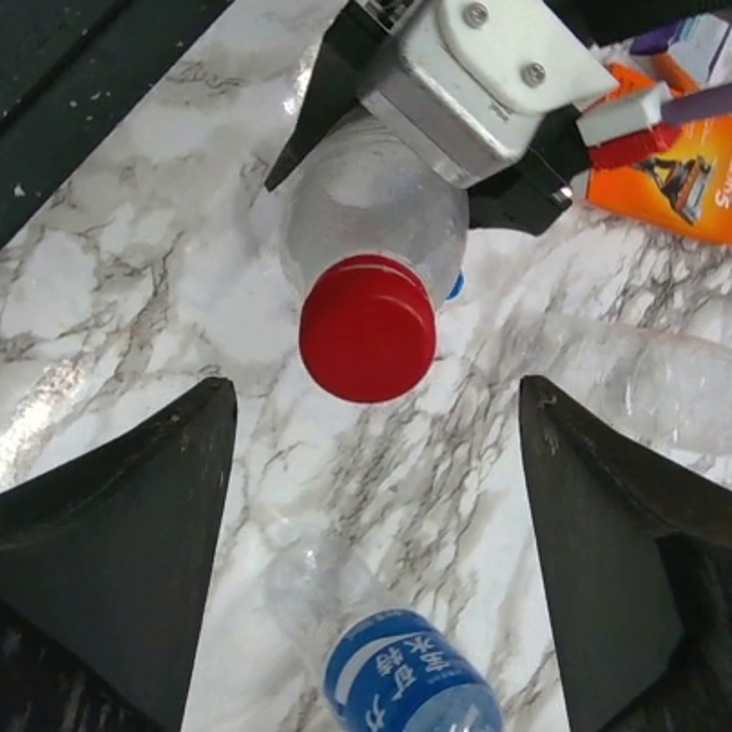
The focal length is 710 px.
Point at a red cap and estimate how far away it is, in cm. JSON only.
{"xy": [368, 314], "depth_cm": 15.9}
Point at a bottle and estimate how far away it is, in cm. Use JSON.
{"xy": [372, 225], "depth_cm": 20.0}
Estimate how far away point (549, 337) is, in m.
0.515
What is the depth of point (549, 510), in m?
0.118
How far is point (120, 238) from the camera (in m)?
0.375
